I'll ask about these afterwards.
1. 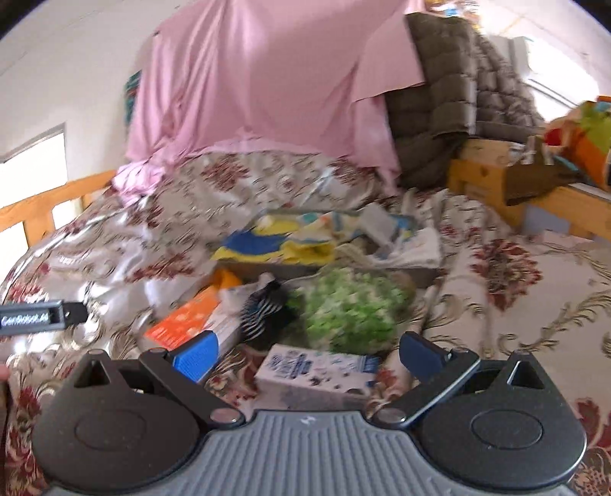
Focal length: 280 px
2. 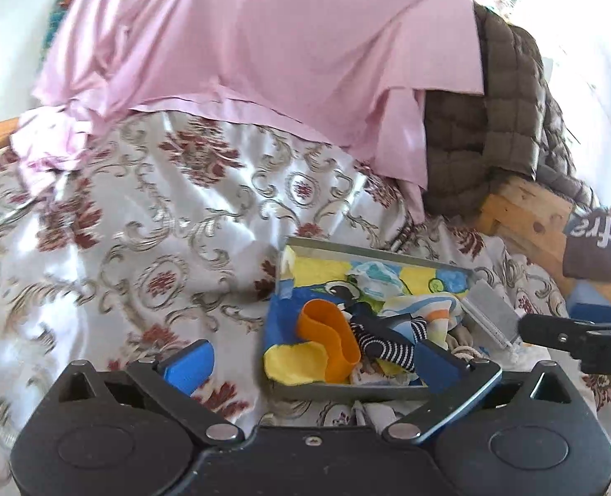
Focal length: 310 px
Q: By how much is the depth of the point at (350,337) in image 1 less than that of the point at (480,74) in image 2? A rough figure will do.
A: 28 centimetres
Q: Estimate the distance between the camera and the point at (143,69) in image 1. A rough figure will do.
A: 88 centimetres
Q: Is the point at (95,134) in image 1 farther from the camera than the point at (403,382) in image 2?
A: yes
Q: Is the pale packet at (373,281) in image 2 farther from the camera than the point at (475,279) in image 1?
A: yes
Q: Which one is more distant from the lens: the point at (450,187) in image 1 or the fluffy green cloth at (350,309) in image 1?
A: the point at (450,187) in image 1
